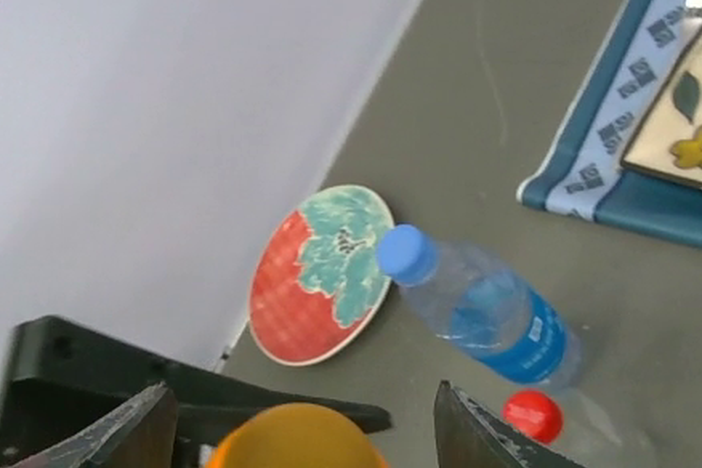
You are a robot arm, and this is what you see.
If this shot were printed on clear film and looked at from the front, would the blue cap at 407,252 appear on the left or right of the red cap at 532,412?
left
If someone at the camera is told to take the leftmost of the two, which do they pick, the blue cap at 407,252 or the red cap at 532,412?
the blue cap
